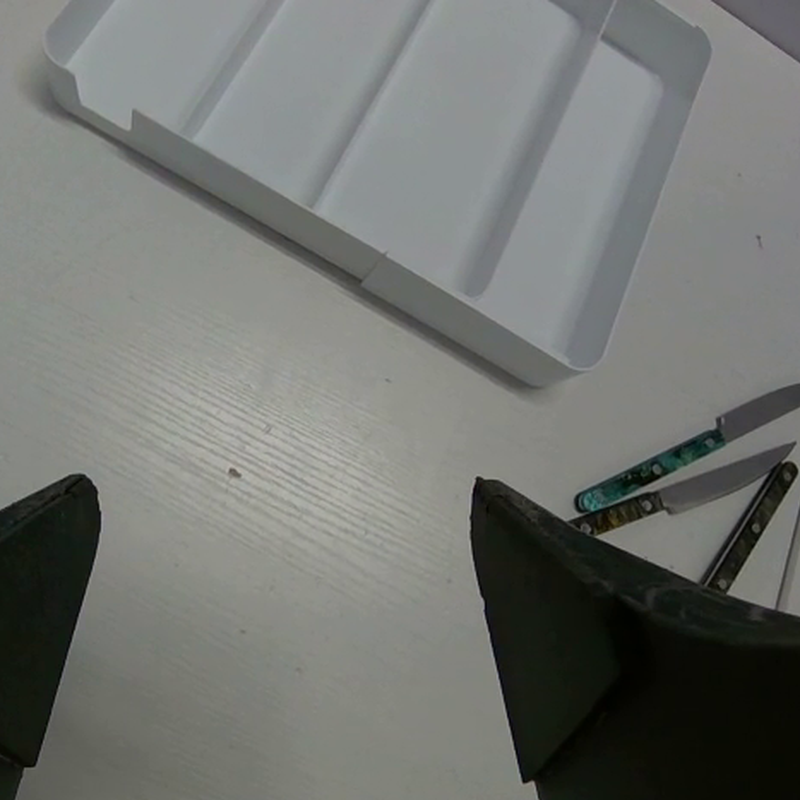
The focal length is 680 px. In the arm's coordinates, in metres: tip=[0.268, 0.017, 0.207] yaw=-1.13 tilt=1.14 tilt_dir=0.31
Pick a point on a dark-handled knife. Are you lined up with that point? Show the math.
Dark-handled knife: at (692, 492)
Spot straight below the gripper: (185, 540)
Gap right in the image ≈ 0.307 m
Gap up in the image ≈ 0.034 m
Image right, in the arm's axes = (cos(yaw), sin(yaw)) = (cos(-1.13), sin(-1.13)) = (0.427, -0.904)
Image up, in the arm's axes = (-sin(yaw), cos(yaw)) = (0.904, 0.427)
Move = gap right × image right + gap up × image up = 0.307 × (0.427, -0.904) + 0.034 × (0.904, 0.427) = (0.162, -0.263) m
New position = tip + move = (0.268, 0.017) + (0.162, -0.263) = (0.430, -0.246) m
Length of the move = √(0.162² + (-0.263)²) = 0.309 m
Lined up (within 0.02 m)? 0.309 ≥ 0.02, so no
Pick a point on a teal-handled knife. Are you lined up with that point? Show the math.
Teal-handled knife: at (758, 411)
Spot straight below the gripper: (185, 540)
Gap right in the image ≈ 0.366 m
Gap up in the image ≈ 0.089 m
Image right, in the arm's axes = (cos(yaw), sin(yaw)) = (cos(-1.13), sin(-1.13)) = (0.427, -0.904)
Image up, in the arm's axes = (-sin(yaw), cos(yaw)) = (0.904, 0.427)
Move = gap right × image right + gap up × image up = 0.366 × (0.427, -0.904) + 0.089 × (0.904, 0.427) = (0.237, -0.293) m
New position = tip + move = (0.268, 0.017) + (0.237, -0.293) = (0.505, -0.276) m
Length of the move = √(0.237² + (-0.293)²) = 0.377 m
Lined up (within 0.02 m)? 0.377 ≥ 0.02, so no
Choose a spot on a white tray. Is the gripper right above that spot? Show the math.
White tray: at (468, 153)
Spot straight below the gripper: (185, 540)
Gap right in the image ≈ 0.162 m
Gap up in the image ≈ 0.242 m
Image right, in the arm's axes = (cos(yaw), sin(yaw)) = (cos(-1.13), sin(-1.13)) = (0.427, -0.904)
Image up, in the arm's axes = (-sin(yaw), cos(yaw)) = (0.904, 0.427)
Move = gap right × image right + gap up × image up = 0.162 × (0.427, -0.904) + 0.242 × (0.904, 0.427) = (0.288, -0.043) m
New position = tip + move = (0.268, 0.017) + (0.288, -0.043) = (0.556, -0.026) m
Length of the move = √(0.288² + (-0.043)²) = 0.291 m
Lined up (within 0.02 m)? 0.291 ≥ 0.02, so no
